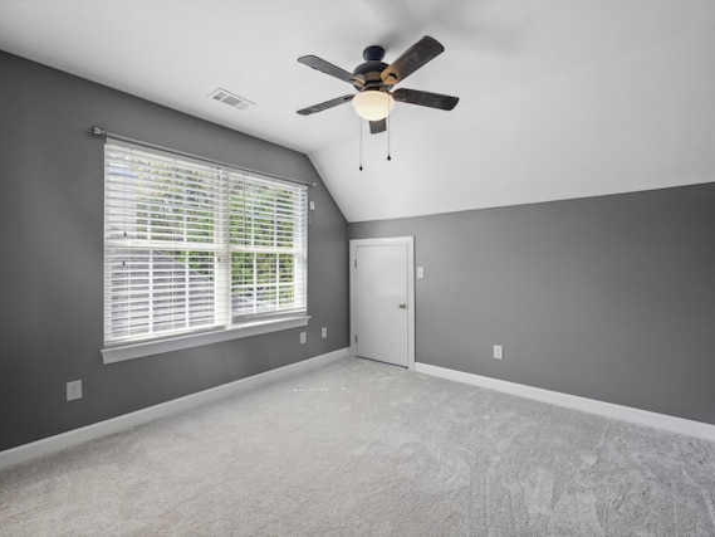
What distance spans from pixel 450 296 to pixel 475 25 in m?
2.68

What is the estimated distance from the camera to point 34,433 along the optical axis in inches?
103

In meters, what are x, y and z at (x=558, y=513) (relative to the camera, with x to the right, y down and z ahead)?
(1.08, 1.32, 2.07)

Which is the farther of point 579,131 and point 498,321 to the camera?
point 498,321

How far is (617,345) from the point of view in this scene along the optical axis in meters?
3.25

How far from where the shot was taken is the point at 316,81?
2.83 metres

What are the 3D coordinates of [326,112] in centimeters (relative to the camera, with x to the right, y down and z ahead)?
(-27, -135, 335)

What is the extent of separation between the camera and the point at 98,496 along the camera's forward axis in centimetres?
223

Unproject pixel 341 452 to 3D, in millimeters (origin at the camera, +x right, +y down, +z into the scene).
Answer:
(-112, 1272, 2676)

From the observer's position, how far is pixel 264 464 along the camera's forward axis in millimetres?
2532

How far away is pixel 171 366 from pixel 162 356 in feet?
0.40

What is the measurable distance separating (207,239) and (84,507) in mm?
2137

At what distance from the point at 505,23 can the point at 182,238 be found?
288 cm

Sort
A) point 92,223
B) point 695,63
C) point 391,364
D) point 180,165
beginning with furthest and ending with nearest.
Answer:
point 391,364 → point 180,165 → point 92,223 → point 695,63

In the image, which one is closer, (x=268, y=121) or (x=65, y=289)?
(x=65, y=289)

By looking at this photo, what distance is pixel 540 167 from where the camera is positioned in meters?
3.38

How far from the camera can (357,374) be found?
14.3 ft

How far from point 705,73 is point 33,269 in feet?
15.0

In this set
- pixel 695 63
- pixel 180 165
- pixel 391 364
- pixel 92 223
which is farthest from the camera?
pixel 391 364

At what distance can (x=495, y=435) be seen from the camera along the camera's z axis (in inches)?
114

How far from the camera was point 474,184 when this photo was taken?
151 inches

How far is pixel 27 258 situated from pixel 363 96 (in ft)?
8.12

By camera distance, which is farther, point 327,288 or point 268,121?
point 327,288
